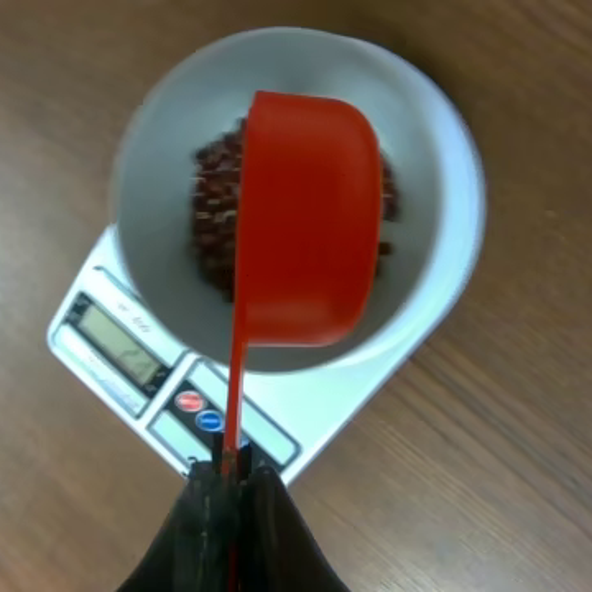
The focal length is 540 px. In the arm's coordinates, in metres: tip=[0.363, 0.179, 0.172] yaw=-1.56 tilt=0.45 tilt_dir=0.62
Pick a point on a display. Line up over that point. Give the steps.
Display: pixel (104, 331)
Going straight down, the gripper lands at: (342, 345)
Offset right in the picture ~ -0.125 m
Offset up in the picture ~ 0.004 m
Picture right, in the arm's axes = (cos(yaw), sin(yaw)) = (cos(-1.56), sin(-1.56)) = (0.011, -1.000)
Picture up, in the arm's axes = (-sin(yaw), cos(yaw)) = (1.000, 0.011)
Move = offset right * picture right + offset up * picture up = -0.125 * (0.011, -1.000) + 0.004 * (1.000, 0.011) = (0.003, 0.125) m
Goal = tip + move = (0.363, 0.179) + (0.003, 0.125) = (0.366, 0.304) m
Distance to move = sqrt(0.003**2 + 0.125**2) = 0.125 m
Lined up before the move (within 0.02 m)? 0.125 >= 0.02, so no
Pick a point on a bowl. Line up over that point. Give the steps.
Bowl: pixel (283, 58)
Going straight down, the gripper lands at: (342, 345)
Offset right in the picture ~ -0.015 m
Offset up in the picture ~ 0.114 m
Picture right, in the arm's axes = (cos(yaw), sin(yaw)) = (cos(-1.56), sin(-1.56)) = (0.011, -1.000)
Picture up, in the arm's axes = (-sin(yaw), cos(yaw)) = (1.000, 0.011)
Move = offset right * picture right + offset up * picture up = -0.015 * (0.011, -1.000) + 0.114 * (1.000, 0.011) = (0.114, 0.016) m
Goal = tip + move = (0.363, 0.179) + (0.114, 0.016) = (0.477, 0.195) m
Distance to move = sqrt(0.114**2 + 0.016**2) = 0.115 m
Lined up before the move (within 0.02 m)? 0.115 >= 0.02, so no
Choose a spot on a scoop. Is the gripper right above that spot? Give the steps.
Scoop: pixel (311, 166)
Going straight down, the gripper lands at: (342, 345)
Offset right in the picture ~ 0.010 m (measured in the arm's xy plane; from this camera angle, the point appears left of the landing spot)
Offset up in the picture ~ 0.059 m
Picture right, in the arm's axes = (cos(yaw), sin(yaw)) = (cos(-1.56), sin(-1.56)) = (0.011, -1.000)
Picture up, in the arm's axes = (-sin(yaw), cos(yaw)) = (1.000, 0.011)
Move = offset right * picture right + offset up * picture up = 0.010 * (0.011, -1.000) + 0.059 * (1.000, 0.011) = (0.059, -0.009) m
Goal = tip + move = (0.363, 0.179) + (0.059, -0.009) = (0.422, 0.170) m
Distance to move = sqrt(0.059**2 + (-0.009)**2) = 0.060 m
Lined up (within 0.02 m)? 0.060 >= 0.02, so no
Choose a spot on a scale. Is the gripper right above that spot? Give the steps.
Scale: pixel (158, 383)
Going straight down, the gripper lands at: (342, 345)
Offset right in the picture ~ -0.093 m
Offset up in the picture ~ -0.022 m
Picture right, in the arm's axes = (cos(yaw), sin(yaw)) = (cos(-1.56), sin(-1.56)) = (0.011, -1.000)
Picture up, in the arm's axes = (-sin(yaw), cos(yaw)) = (1.000, 0.011)
Move = offset right * picture right + offset up * picture up = -0.093 * (0.011, -1.000) + (-0.022) * (1.000, 0.011) = (-0.023, 0.093) m
Goal = tip + move = (0.363, 0.179) + (-0.023, 0.093) = (0.340, 0.272) m
Distance to move = sqrt((-0.023)**2 + 0.093**2) = 0.096 m
Lined up (within 0.02 m)? 0.096 >= 0.02, so no
